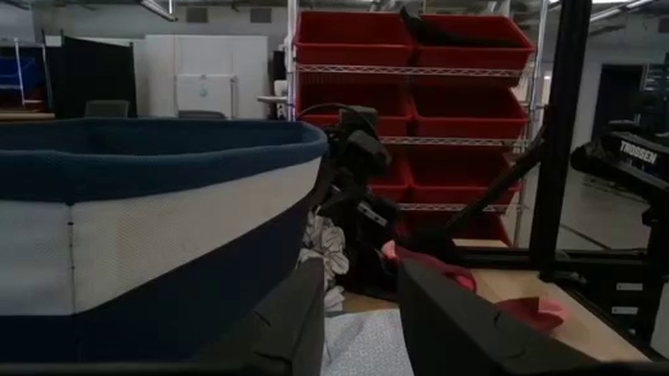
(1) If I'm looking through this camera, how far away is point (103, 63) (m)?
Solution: Around 4.40 meters
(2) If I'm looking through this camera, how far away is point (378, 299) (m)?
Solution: Around 0.60 meters
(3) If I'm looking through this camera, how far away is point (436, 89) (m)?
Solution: Around 2.12 meters
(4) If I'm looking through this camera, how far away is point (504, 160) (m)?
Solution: Around 2.09 meters
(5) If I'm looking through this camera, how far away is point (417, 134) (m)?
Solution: Around 2.06 meters
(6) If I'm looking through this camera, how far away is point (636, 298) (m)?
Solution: Around 0.73 meters
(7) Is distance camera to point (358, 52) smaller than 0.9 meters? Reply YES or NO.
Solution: NO
